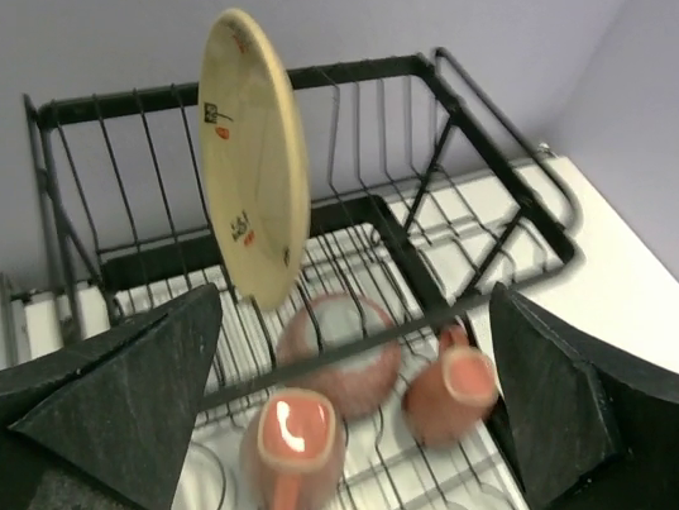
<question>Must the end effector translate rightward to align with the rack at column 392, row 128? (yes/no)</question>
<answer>Yes.</answer>
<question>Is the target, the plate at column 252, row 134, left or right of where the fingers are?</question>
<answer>Left.</answer>
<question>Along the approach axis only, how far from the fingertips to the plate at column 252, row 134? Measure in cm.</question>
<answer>14 centimetres.</answer>
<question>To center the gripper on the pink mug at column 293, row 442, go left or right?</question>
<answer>Left.</answer>
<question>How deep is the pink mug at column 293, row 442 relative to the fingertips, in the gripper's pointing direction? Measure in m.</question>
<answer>0.02 metres.</answer>
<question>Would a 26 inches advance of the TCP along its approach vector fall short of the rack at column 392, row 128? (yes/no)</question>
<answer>No.</answer>
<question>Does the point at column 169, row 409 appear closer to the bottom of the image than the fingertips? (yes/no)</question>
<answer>Yes.</answer>
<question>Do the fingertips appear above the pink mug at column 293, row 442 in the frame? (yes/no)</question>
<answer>Yes.</answer>
